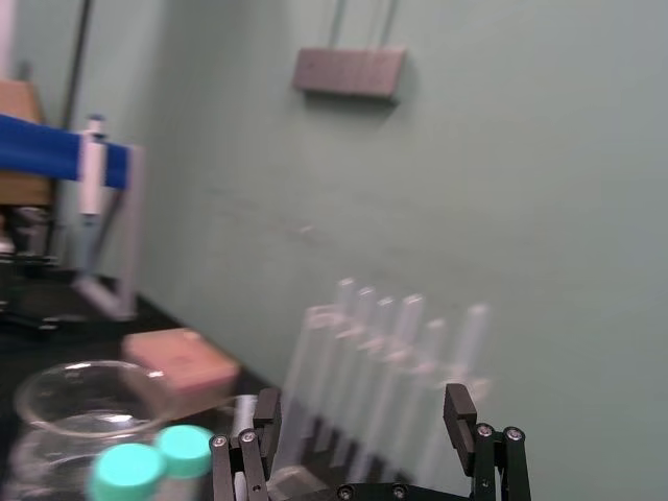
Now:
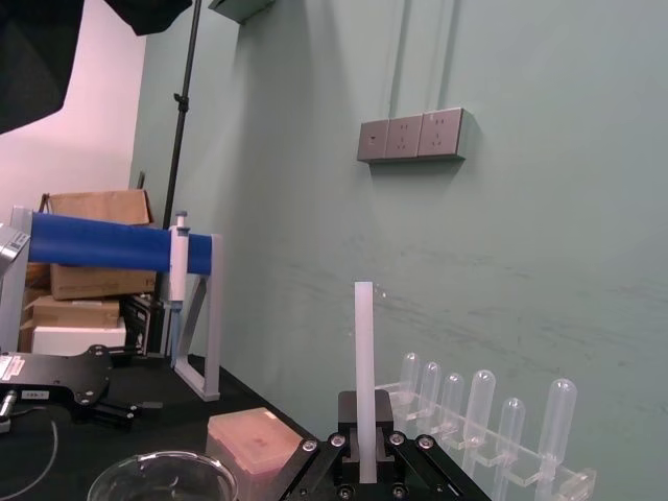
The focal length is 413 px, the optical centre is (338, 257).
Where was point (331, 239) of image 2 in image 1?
[256, 167]
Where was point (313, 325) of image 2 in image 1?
[231, 253]
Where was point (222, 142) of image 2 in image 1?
[136, 42]
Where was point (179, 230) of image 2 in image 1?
[93, 135]
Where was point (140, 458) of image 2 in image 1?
[70, 367]
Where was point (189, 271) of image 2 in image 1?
[106, 184]
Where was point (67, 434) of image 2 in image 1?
out of view
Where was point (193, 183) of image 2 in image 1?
[97, 85]
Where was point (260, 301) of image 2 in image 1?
[174, 224]
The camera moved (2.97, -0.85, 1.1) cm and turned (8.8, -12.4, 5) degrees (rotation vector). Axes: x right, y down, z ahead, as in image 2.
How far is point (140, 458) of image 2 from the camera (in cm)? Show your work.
Match in image 1: (70, 367)
Lens distortion: small
Without the rotation = (70, 367) rotated by (-8.8, 12.4, -5) degrees = (185, 441)
Disparity in x = 185 − 140 = 45 px
Pixels from centre = 185 − 338 = -153 px
Depth = (focal length × move right − pixels from centre × move ahead) / disparity = (413 × 2.97 − (-153) × 1.1) / 45 = (1226.61 − (-168.3)) / 45 = 1394.91 / 45 = 31.0 cm
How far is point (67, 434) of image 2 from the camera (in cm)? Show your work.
Match in image 1: out of view, so can't triangulate
Depth ≈ 52.2 cm
